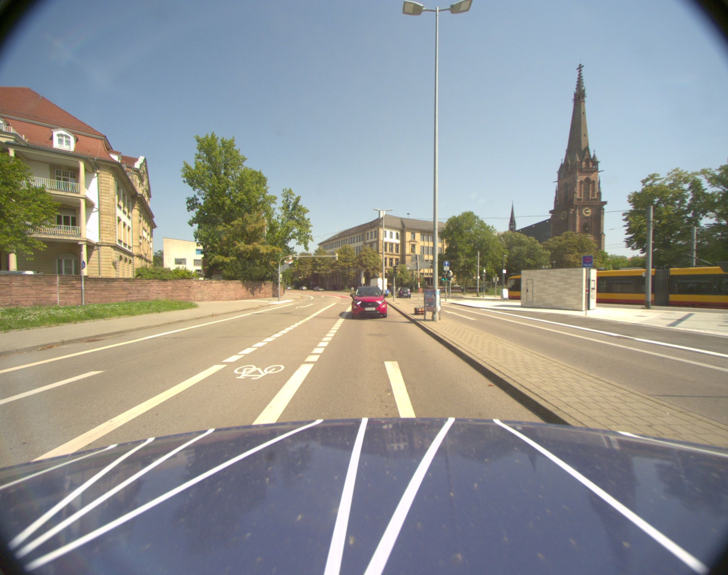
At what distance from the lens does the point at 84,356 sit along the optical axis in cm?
680

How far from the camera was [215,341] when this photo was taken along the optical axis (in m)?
8.36

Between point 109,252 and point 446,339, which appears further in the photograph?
point 109,252

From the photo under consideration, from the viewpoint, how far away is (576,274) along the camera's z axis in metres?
16.5

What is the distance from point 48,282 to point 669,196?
7923 centimetres

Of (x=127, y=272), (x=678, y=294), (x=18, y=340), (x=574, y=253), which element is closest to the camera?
(x=18, y=340)

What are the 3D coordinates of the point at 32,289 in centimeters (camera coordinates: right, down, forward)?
(-2294, -5, 1762)

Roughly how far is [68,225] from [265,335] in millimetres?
39341

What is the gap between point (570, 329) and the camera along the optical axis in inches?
394

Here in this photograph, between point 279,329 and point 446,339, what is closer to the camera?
point 446,339

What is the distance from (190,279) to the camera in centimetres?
2553

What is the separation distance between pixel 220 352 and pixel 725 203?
5980 centimetres

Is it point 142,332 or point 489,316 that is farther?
point 489,316

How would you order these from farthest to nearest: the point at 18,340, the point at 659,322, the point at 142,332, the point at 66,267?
1. the point at 66,267
2. the point at 659,322
3. the point at 142,332
4. the point at 18,340

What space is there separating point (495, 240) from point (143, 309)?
64.5 m

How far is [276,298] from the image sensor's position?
3432 cm

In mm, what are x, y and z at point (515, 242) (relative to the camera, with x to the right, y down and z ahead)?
(37929, -12114, 64622)

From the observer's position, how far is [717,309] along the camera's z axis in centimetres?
1654

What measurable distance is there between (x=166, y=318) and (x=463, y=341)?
14499 mm

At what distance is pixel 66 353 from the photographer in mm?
7046

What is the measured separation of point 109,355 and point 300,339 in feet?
16.3

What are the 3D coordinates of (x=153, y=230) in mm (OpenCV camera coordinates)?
(-49083, -13972, 59264)

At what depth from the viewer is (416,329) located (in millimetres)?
9404
